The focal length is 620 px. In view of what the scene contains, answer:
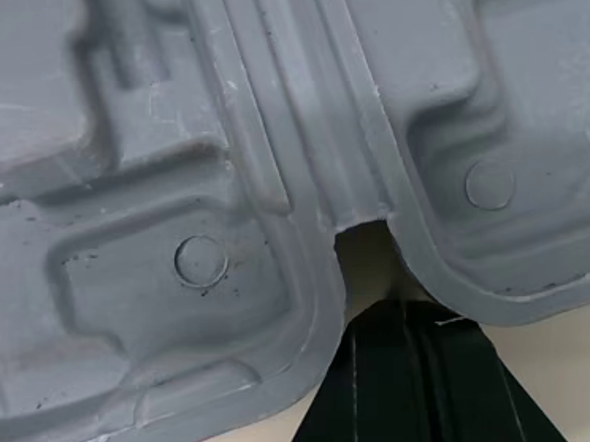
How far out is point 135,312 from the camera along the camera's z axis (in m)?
0.091

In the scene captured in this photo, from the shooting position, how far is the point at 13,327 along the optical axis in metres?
0.092

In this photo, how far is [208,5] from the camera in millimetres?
84

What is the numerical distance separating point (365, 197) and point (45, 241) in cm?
4.8

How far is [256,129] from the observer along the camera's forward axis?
0.082 meters

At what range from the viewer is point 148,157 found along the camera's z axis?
0.288 ft

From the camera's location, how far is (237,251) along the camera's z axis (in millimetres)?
91

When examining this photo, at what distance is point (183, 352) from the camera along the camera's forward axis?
86mm

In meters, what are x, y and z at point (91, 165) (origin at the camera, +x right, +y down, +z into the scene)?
(-0.027, -0.007, 0.086)

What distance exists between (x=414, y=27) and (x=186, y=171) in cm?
3.7

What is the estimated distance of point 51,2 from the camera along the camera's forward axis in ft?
0.278

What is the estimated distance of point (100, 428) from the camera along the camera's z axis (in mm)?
82

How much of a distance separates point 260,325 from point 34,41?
0.047 meters

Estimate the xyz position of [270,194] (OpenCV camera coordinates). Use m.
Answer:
(-0.003, -0.003, 0.082)

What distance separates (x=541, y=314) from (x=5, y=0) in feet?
0.264

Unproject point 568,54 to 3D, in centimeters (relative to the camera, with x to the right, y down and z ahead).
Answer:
(4.2, -2.6, 9.3)

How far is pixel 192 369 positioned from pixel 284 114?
0.036 meters
